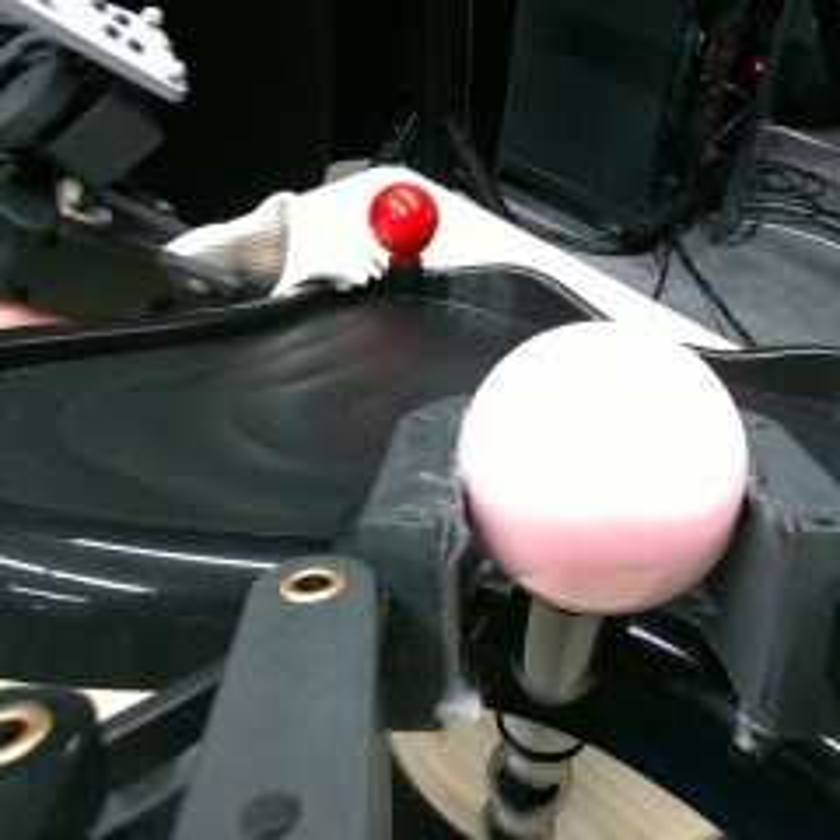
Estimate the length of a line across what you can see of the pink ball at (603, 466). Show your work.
True span ≈ 3.2 cm
Edge pixels: (482, 527), (732, 402)
Span in pixels = √((732 - 482)² + (527 - 402)²) = 280 px
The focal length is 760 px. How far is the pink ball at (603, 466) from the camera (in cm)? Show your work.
Depth = focal length × true span / span in pixels = 760 × 3.2 / 280 = 8.7 cm
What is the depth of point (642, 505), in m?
0.081
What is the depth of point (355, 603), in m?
0.067
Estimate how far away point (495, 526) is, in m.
0.085
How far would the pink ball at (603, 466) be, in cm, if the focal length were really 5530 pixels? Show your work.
Depth = focal length × true span / span in pixels = 5530 × 3.2 / 280 = 63.2 cm
